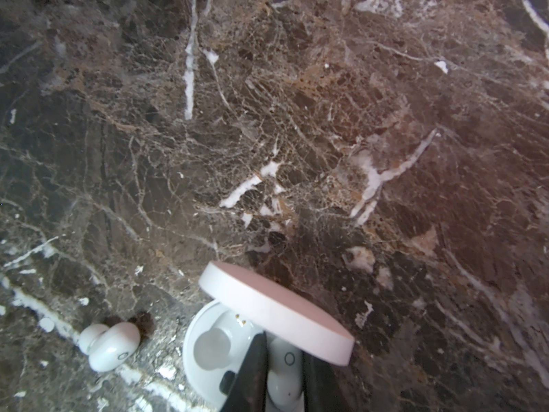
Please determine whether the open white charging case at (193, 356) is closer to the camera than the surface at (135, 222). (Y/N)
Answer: Y
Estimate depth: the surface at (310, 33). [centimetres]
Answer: 15.0 cm
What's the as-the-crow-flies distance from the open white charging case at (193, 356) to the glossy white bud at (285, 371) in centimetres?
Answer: 4.2 cm
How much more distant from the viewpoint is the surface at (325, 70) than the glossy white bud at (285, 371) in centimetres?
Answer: 6.1 cm
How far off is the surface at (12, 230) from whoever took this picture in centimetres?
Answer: 13.4 cm
